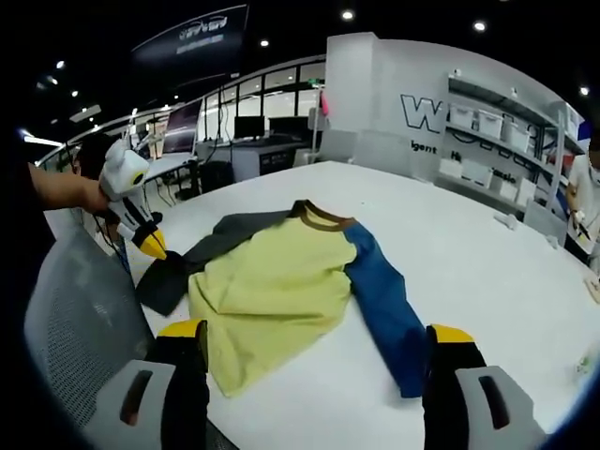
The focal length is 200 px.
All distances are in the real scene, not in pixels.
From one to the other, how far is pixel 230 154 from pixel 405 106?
2.43 m

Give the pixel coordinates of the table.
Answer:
(487, 272)

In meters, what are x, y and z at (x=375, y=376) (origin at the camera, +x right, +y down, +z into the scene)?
(0.070, 0.153, 0.165)

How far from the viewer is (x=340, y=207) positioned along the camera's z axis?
549mm

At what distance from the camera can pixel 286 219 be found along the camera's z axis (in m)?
0.46

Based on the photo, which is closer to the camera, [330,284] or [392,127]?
[330,284]

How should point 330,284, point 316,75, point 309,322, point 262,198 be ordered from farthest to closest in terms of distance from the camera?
point 316,75
point 262,198
point 330,284
point 309,322

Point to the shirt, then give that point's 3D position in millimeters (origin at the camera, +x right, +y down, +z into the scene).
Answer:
[281,281], at (-41, 67, 276)

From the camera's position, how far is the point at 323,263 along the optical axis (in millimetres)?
303

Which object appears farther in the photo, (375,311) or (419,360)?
(375,311)

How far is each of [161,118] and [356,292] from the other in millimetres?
6585

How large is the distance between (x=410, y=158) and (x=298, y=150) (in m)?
1.47

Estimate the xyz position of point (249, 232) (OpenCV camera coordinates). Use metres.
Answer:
(-0.121, -0.005, 0.380)

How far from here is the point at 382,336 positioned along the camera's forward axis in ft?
0.68

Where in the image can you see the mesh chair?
[75,318]

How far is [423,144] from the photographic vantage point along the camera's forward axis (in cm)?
209.1

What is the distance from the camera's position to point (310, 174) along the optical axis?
0.86m

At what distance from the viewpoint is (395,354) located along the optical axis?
0.18 meters

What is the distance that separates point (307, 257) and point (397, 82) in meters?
2.84

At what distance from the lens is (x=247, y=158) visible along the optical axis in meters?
2.20
